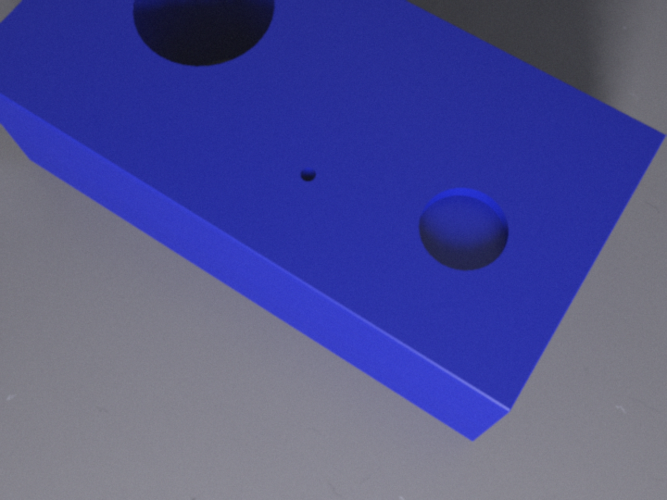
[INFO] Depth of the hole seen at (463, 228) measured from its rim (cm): 0.5cm
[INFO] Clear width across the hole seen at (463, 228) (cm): 2.5cm
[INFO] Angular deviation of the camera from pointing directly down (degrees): 21 degrees
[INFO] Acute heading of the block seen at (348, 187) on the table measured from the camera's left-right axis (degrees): 33 degrees
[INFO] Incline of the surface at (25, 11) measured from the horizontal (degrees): 0 degrees
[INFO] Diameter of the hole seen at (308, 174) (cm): 0.5cm
